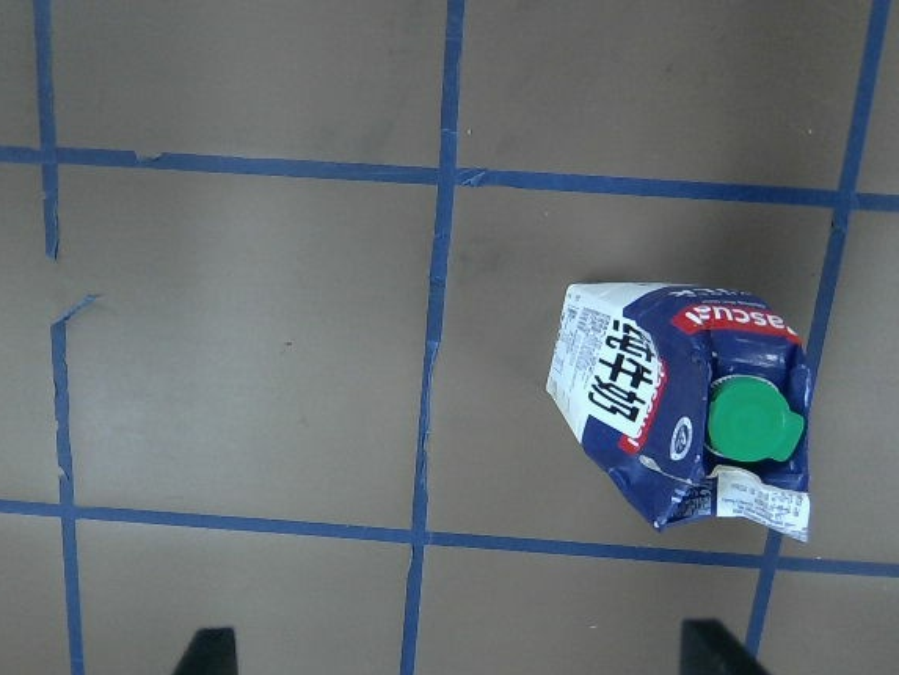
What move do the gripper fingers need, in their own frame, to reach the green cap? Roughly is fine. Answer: 12 cm to the right, 3 cm up and 11 cm forward.
